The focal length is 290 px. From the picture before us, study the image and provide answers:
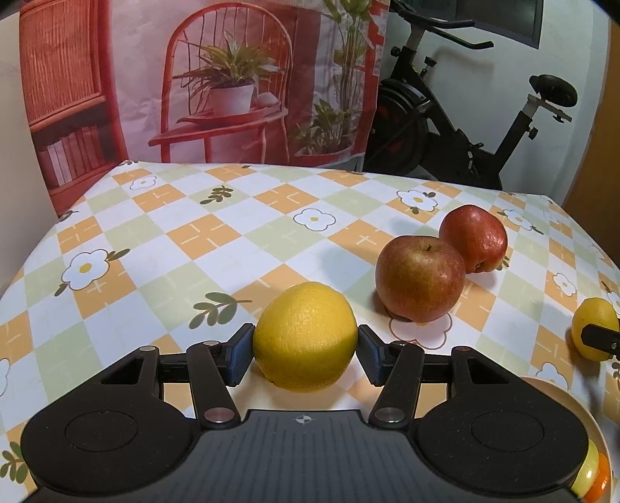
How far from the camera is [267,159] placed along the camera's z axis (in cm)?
90.2

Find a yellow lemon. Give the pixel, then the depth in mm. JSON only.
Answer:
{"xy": [306, 336], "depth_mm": 126}

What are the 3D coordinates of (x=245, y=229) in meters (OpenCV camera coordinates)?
(-0.058, -0.031, 0.281)

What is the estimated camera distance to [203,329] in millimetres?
190

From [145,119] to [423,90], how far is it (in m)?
1.100

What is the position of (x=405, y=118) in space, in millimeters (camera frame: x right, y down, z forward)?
(448, -638, 1130)

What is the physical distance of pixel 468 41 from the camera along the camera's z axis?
0.917 meters

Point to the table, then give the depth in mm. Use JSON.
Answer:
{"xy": [163, 240], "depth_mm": 258}

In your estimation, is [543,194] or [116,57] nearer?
[116,57]

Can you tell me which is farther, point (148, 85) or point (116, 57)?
point (148, 85)

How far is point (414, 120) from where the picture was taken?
1.108 m

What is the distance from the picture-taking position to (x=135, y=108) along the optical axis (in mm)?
510

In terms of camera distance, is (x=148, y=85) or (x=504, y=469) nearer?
(x=504, y=469)

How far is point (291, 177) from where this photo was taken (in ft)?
1.245

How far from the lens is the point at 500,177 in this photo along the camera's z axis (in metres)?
1.179

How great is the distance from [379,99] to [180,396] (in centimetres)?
138.5

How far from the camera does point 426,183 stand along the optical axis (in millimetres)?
408

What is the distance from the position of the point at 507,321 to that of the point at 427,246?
0.383 ft

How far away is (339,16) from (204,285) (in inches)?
40.51
